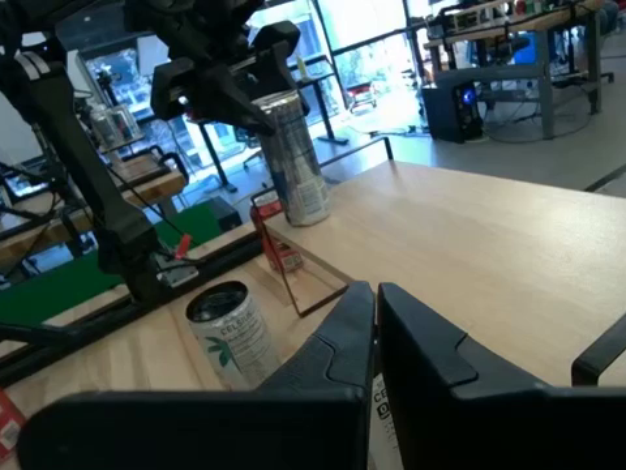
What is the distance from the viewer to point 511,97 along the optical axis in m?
3.329

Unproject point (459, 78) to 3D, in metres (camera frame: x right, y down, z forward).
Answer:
(1.195, -1.267, 3.340)

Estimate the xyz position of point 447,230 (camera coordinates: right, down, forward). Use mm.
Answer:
(104, -4, 318)

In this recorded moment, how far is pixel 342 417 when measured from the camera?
3.4cm

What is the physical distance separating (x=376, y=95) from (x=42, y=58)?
4.307m

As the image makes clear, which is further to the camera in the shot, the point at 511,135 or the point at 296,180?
the point at 511,135

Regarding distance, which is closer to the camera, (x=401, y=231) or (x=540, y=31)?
(x=401, y=231)

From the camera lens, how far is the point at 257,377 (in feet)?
1.162

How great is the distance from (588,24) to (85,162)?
3.821 metres

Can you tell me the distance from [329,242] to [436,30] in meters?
3.748

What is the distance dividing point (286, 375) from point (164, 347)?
0.534m

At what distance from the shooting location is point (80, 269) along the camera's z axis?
4.657 feet

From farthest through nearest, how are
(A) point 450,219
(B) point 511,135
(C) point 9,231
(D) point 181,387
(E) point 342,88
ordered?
(E) point 342,88, (B) point 511,135, (C) point 9,231, (D) point 181,387, (A) point 450,219

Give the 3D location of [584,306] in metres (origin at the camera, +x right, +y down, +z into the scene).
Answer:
(0.143, 0.037, 0.212)

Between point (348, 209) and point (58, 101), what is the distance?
46.5cm

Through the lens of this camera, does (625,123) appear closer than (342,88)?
Yes

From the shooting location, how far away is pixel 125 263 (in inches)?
27.18

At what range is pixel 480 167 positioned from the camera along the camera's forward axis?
113.16 inches

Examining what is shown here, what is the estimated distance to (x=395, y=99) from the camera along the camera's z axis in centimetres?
460.3

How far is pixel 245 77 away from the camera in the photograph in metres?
0.430

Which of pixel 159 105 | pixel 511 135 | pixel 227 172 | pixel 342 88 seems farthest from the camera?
pixel 342 88

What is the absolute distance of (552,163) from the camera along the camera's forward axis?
2588 millimetres

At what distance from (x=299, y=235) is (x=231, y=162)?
3640mm
